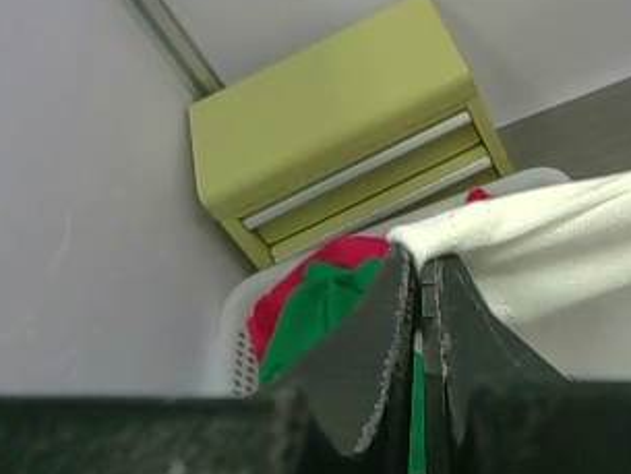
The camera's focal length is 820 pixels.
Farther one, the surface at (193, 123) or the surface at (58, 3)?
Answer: surface at (193, 123)
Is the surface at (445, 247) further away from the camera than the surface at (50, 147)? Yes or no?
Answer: no
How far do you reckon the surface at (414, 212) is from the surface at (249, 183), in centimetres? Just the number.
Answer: 17.1
